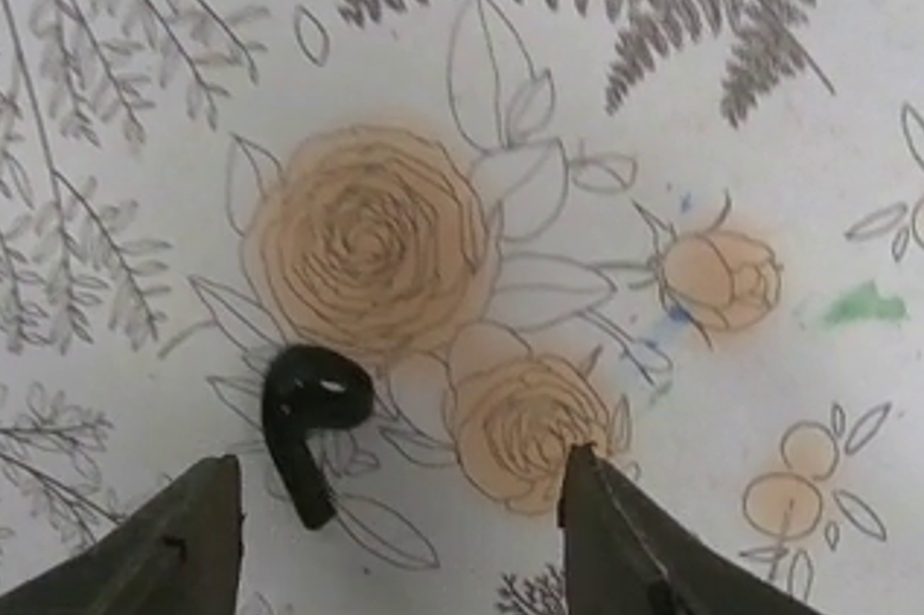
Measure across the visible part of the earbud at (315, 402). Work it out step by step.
Real size: about 2.4 cm
Edges: (285, 486), (333, 354)
Size in the image = sqrt((333 - 285)^2 + (486 - 354)^2) = 140 px
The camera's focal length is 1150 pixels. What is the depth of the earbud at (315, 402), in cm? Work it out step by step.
Depth = focal length * real size / size in the image = 1150 * 2.4 / 140 = 19.7 cm
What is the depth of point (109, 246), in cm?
19.6
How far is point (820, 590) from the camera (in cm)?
19.0
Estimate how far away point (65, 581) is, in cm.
10.0
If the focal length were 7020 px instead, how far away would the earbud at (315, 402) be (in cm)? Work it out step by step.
Depth = focal length * real size / size in the image = 7020 * 2.4 / 140 = 120.3 cm
